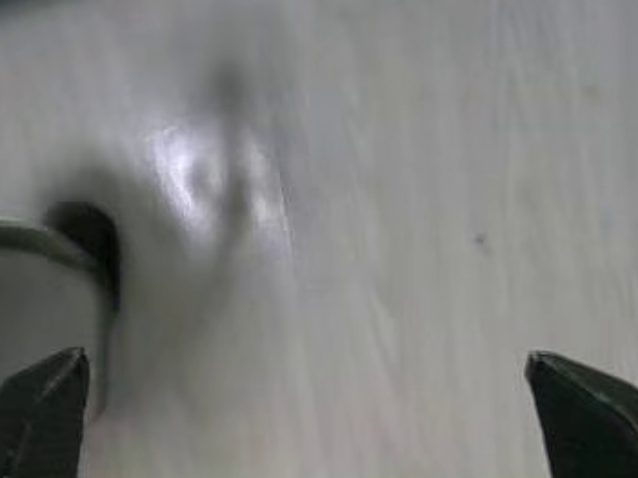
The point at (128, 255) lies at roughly 616 mm from the camera.
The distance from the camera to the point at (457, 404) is 680 mm.
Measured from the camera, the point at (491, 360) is 679 mm away.
